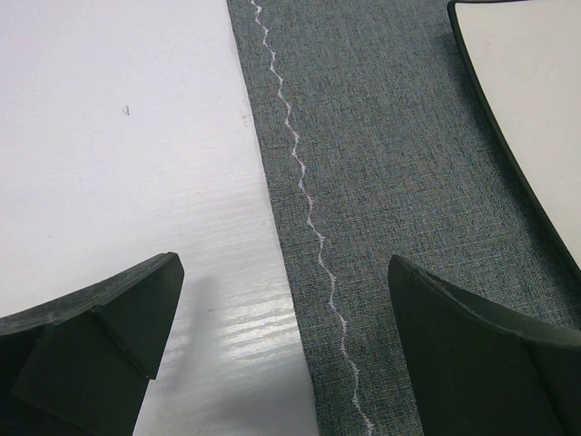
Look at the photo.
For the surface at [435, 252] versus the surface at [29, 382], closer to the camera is the surface at [29, 382].
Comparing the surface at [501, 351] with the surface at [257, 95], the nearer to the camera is the surface at [501, 351].
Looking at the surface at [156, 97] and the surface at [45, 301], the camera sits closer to the surface at [45, 301].
